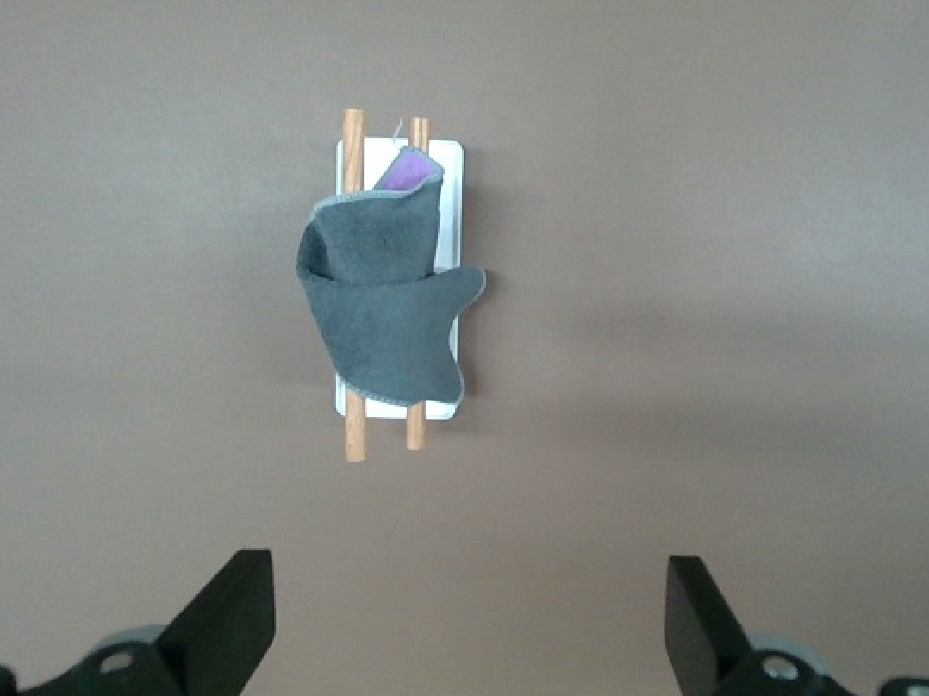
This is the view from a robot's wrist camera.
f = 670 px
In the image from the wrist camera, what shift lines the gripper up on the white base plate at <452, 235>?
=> 44 millimeters left, then 117 millimeters up
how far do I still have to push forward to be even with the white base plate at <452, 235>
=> Approx. 425 millimeters
